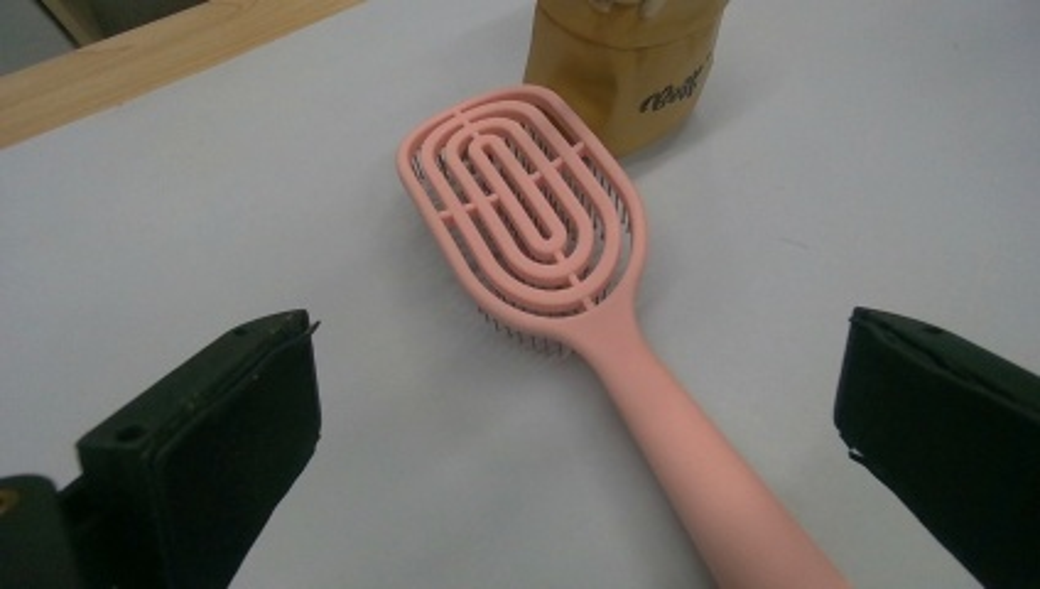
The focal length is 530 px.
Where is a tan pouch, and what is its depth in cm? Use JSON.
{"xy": [619, 55], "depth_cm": 19.8}
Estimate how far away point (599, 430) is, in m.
0.19
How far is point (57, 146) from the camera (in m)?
0.26
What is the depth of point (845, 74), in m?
0.27
